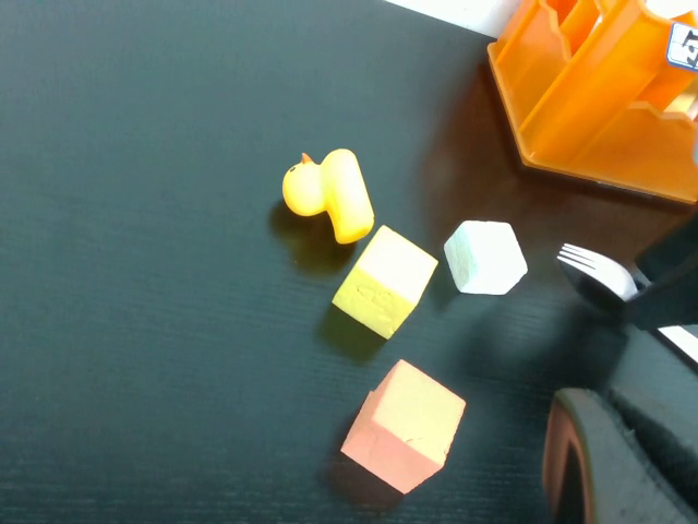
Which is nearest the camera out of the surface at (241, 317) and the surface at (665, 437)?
The surface at (665, 437)
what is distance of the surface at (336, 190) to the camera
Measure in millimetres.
354mm
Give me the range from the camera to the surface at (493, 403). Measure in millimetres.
356mm
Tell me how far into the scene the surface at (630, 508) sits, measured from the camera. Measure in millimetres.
76mm
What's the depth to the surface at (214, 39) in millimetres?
442mm
